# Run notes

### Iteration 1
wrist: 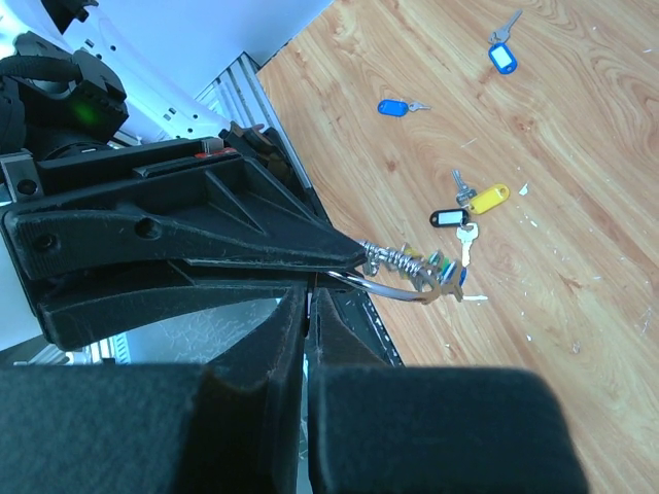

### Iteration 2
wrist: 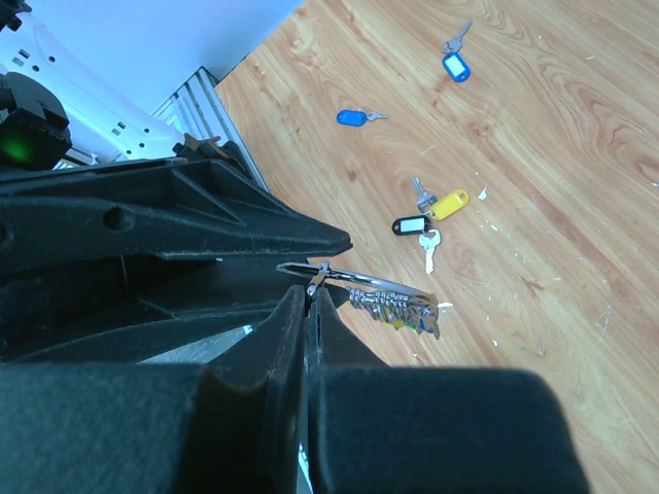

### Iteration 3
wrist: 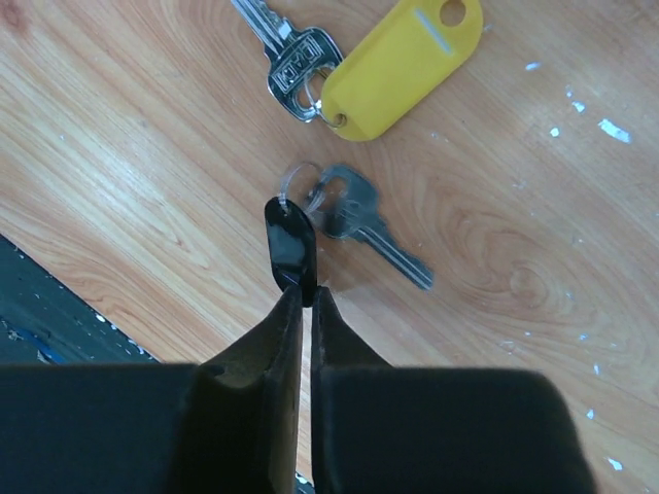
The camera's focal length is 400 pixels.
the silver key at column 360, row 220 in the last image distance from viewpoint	0.135 m
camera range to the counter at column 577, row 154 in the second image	0.426 m
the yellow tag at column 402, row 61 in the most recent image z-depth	0.105 m
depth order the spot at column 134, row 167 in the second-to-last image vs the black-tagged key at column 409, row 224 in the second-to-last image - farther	the black-tagged key at column 409, row 224 in the second-to-last image
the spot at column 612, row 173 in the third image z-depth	0.105 m
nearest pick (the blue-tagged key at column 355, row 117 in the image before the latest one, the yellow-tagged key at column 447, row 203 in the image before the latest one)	the yellow-tagged key
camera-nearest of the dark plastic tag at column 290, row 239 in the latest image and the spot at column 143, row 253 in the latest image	the dark plastic tag at column 290, row 239 in the latest image
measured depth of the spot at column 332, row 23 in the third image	0.110 m
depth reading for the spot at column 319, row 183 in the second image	0.573 m
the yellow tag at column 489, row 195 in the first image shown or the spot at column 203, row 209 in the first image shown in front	the spot at column 203, row 209 in the first image shown
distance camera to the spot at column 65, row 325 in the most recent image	0.227 m
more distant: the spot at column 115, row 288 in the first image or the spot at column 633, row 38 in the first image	the spot at column 633, row 38 in the first image
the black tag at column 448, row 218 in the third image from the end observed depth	0.492 m
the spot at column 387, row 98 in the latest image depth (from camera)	0.111 m
